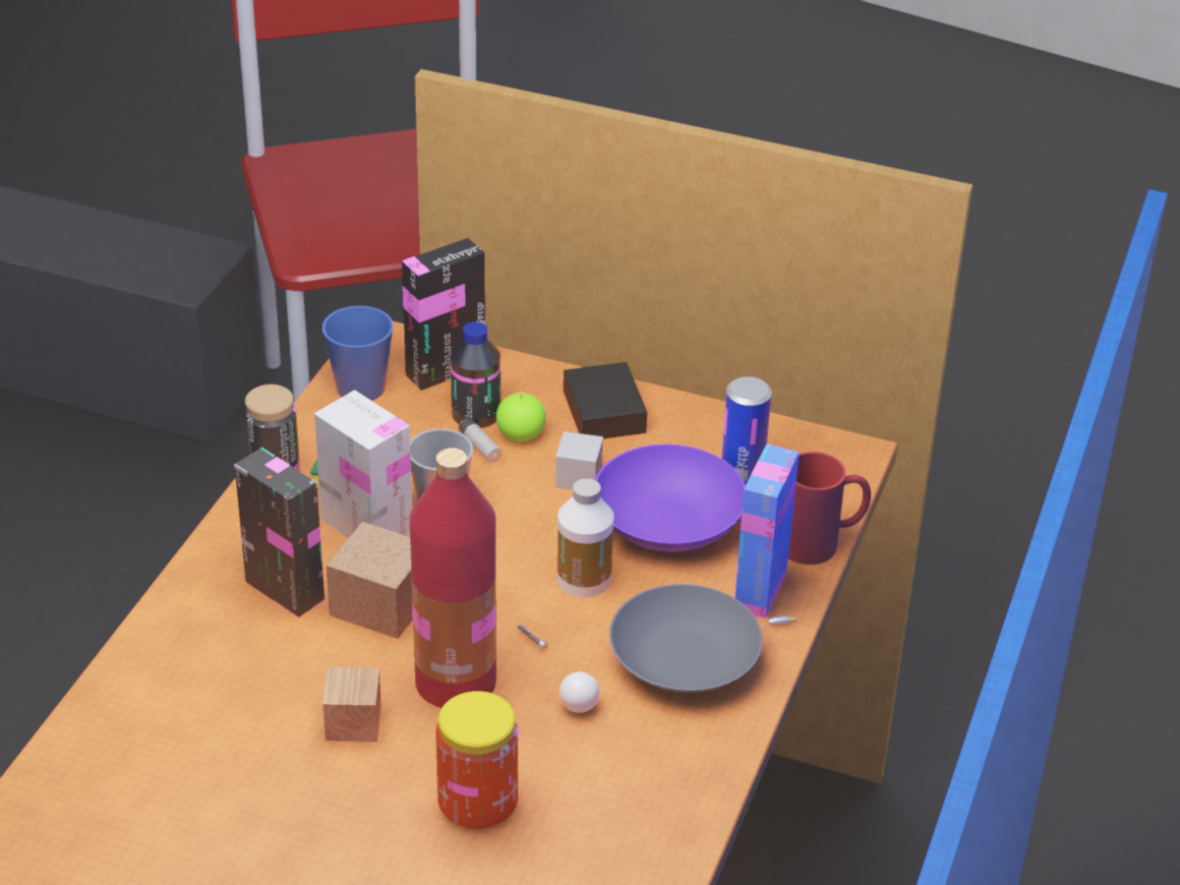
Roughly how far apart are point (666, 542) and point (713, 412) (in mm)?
312

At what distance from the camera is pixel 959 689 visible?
362.0 cm

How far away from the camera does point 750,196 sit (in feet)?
9.549

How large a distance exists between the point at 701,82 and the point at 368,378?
2.476 metres

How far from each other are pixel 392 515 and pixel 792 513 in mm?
456

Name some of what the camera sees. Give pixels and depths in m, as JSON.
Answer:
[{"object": "bowl", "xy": [671, 496], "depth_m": 2.699}, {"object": "box", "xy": [766, 529], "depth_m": 2.463}]

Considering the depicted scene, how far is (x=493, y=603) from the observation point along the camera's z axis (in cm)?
236.4

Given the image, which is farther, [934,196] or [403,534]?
[934,196]

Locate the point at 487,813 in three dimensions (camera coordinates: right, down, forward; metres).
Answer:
(-0.103, 0.372, 2.273)

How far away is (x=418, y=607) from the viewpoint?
7.720 ft

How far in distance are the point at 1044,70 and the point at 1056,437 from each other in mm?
1364

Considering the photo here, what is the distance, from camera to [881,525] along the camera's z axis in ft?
10.355

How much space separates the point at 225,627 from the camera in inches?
98.89

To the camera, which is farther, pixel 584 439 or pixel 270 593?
pixel 584 439

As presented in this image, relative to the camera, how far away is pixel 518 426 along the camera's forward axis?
9.006 feet

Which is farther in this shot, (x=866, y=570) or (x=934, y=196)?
(x=866, y=570)

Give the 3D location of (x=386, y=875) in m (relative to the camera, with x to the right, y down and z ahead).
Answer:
(-0.201, 0.428, 2.242)

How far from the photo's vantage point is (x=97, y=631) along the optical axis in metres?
3.677
